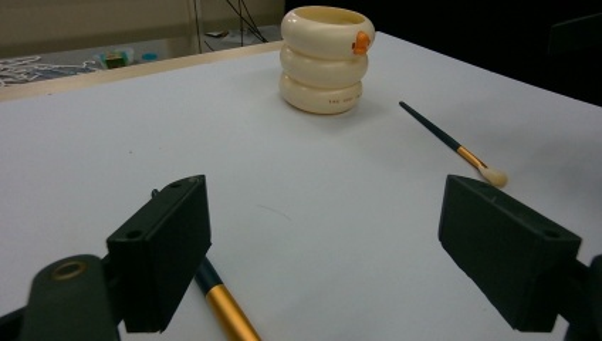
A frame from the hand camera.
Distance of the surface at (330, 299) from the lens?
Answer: ~187 millimeters
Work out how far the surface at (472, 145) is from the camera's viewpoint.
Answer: ~340 millimeters
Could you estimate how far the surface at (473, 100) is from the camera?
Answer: ~429 millimeters
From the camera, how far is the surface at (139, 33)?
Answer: ~1457 millimeters
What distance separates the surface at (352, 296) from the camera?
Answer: ~189 millimeters
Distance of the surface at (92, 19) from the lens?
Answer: ~1293 millimeters
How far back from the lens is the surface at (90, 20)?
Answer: ~1287 millimeters
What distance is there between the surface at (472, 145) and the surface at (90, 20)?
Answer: ~1558 millimeters
